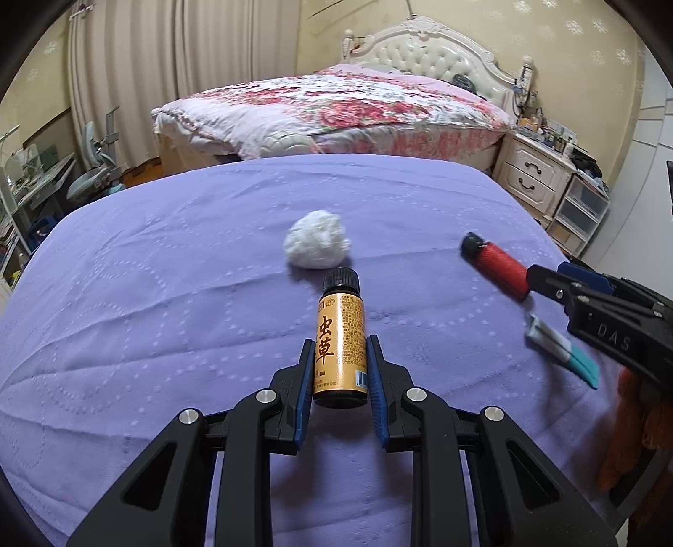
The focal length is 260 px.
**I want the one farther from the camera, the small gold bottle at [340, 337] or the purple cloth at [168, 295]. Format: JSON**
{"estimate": "purple cloth"}

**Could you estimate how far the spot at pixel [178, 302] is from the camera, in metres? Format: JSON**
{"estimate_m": 0.155}

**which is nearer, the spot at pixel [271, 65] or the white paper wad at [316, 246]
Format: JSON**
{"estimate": "white paper wad at [316, 246]"}

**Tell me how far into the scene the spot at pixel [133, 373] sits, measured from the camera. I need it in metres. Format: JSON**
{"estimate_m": 0.116}

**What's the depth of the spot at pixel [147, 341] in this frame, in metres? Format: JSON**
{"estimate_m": 0.131}

